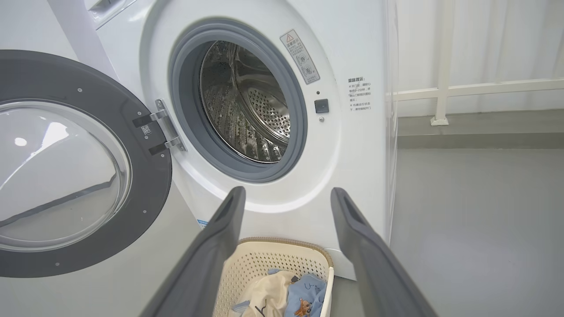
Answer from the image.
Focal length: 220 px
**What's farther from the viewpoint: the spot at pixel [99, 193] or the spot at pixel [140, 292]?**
the spot at pixel [140, 292]

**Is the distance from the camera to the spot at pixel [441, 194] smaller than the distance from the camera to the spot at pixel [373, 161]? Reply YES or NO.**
NO

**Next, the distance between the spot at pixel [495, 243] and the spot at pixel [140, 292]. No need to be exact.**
about 107 cm

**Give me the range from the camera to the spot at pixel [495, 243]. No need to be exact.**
about 55 cm

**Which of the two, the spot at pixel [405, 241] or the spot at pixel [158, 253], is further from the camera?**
the spot at pixel [158, 253]

